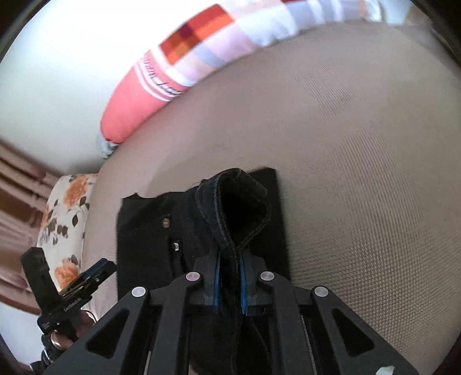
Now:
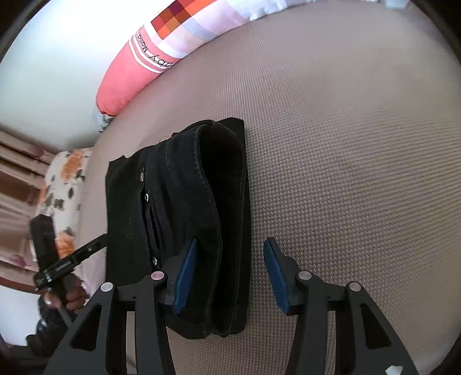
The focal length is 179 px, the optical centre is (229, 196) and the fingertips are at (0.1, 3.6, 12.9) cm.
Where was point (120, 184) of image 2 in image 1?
[134, 224]
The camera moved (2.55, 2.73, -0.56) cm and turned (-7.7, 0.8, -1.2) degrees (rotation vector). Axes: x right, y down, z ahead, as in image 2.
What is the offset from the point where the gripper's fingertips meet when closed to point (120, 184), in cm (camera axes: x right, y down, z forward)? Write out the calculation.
Match in image 1: (134, 224)
Lens distortion: too large to triangulate
Estimated depth ≈ 21.4 cm
Right of the camera ≈ -15.3 cm
Down from the camera ≈ -1.7 cm
From the fingertips = (right, down, depth) - fingertips = (-15.3, -1.7, 21.4) - (0.1, 3.6, 12.9) = (-15.4, -5.3, 8.5) cm
Between the fingers? no
